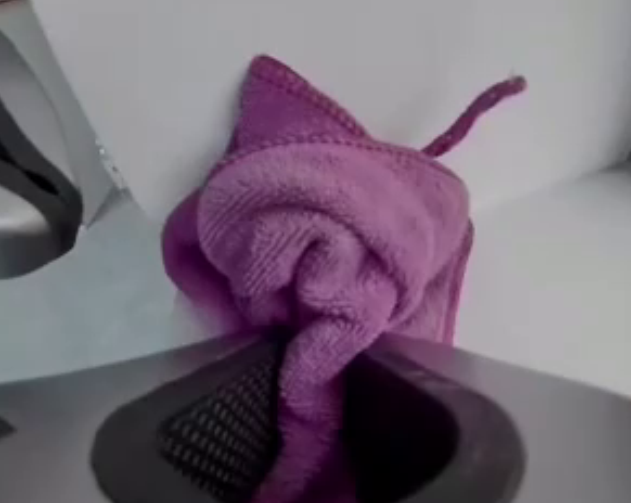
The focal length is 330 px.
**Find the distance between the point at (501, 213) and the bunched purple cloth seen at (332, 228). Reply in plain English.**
The distance is about 0.109 meters.

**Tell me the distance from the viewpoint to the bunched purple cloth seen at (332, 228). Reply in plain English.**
The depth is 0.085 meters.

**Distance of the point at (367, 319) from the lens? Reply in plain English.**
The depth is 0.089 meters.

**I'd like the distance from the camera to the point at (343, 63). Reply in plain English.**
Its depth is about 0.098 meters.

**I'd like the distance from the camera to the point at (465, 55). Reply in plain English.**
Roughly 0.096 meters.

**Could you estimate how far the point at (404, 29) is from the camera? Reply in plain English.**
0.089 meters from the camera.

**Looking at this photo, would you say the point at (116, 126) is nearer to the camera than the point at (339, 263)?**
no

